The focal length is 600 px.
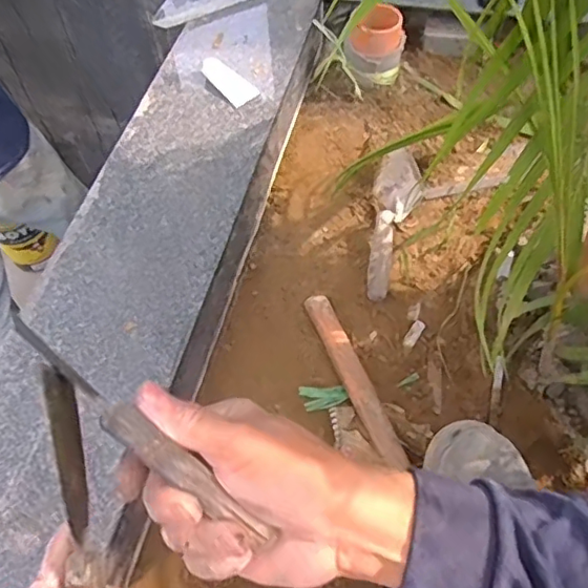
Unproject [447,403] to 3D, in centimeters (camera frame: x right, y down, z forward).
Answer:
(18.5, 13.2, 72.2)

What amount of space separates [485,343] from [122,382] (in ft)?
1.272

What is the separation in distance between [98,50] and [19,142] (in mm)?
311

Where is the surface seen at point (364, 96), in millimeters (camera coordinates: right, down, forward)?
(121, -339, 1028)

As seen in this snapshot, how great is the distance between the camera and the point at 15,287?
5.743 feet

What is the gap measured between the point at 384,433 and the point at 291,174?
0.461 meters

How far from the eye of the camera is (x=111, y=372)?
671 millimetres

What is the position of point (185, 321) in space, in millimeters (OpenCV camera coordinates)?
(-127, 33, 702)

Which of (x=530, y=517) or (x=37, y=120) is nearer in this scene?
(x=530, y=517)

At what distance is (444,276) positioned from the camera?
2.684ft

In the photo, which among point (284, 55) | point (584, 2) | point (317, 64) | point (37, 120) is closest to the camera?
point (584, 2)

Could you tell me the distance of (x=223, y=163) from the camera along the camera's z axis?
33.24 inches

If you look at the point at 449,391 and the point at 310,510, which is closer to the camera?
the point at 310,510

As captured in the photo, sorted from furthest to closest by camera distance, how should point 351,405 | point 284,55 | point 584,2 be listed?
point 284,55, point 351,405, point 584,2

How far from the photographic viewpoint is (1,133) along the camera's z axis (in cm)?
122.7

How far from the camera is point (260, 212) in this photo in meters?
0.908

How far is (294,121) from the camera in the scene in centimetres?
103.3

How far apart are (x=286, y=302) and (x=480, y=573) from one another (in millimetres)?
558

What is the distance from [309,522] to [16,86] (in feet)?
5.281

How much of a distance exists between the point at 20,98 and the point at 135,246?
3.508 ft

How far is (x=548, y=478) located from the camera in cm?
63.0

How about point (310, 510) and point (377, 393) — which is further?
point (377, 393)

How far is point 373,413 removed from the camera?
69.5cm
